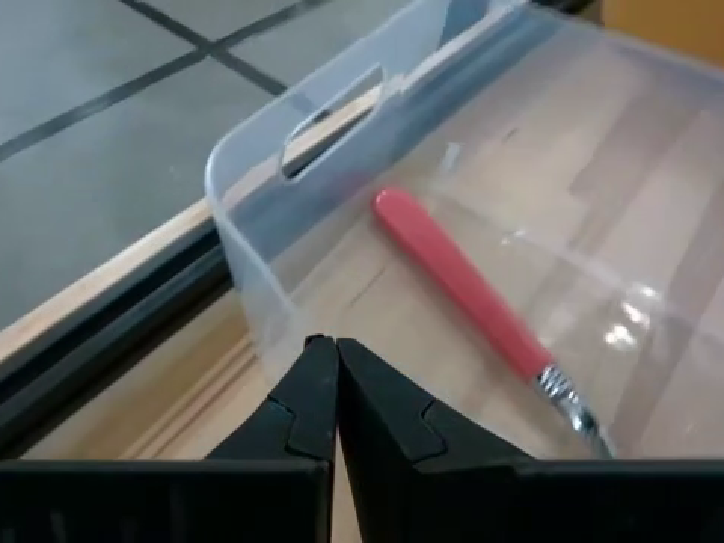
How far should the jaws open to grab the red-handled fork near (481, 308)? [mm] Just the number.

14

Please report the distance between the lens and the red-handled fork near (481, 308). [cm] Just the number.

17.9

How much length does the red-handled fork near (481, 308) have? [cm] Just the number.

12.2

